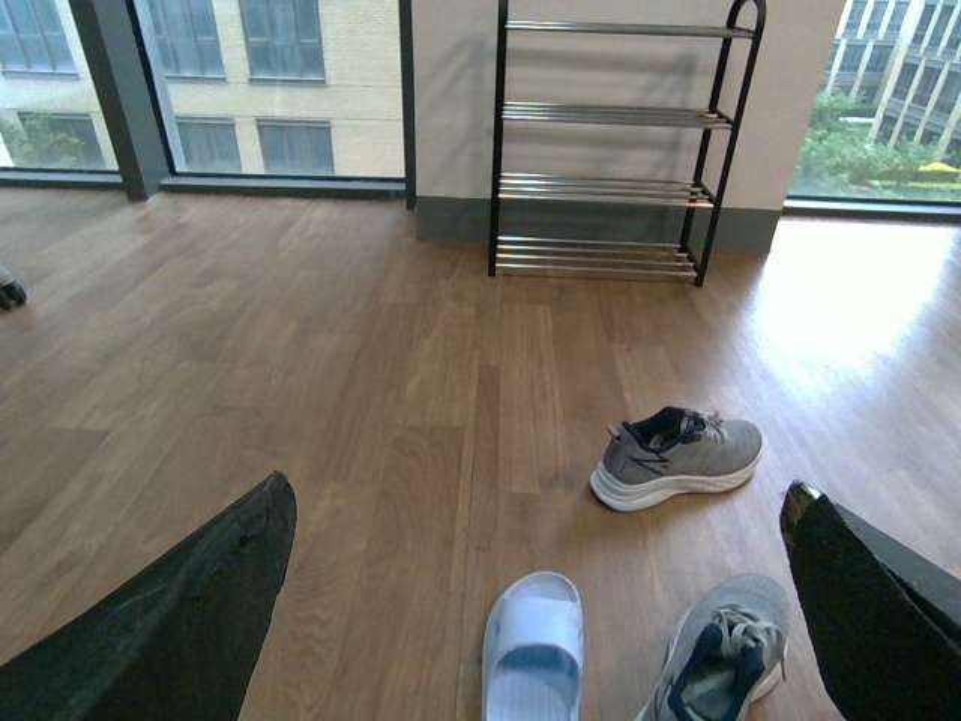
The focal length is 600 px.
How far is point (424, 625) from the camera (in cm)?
64.6
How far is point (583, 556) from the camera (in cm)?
72.6
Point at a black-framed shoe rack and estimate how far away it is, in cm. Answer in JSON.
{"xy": [658, 259], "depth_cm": 151.3}
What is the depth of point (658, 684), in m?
0.570
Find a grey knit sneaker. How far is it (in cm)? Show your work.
Position in the image: (662, 457)
Edges: (594, 471), (761, 434)
Apparent size = sqrt((761 - 594)^2 + (471 - 434)^2) = 171 px
Physical size ≈ 23.5 cm
Depth = focal length * physical size / apparent size = 600 * 23.5 / 171 = 82.5 cm
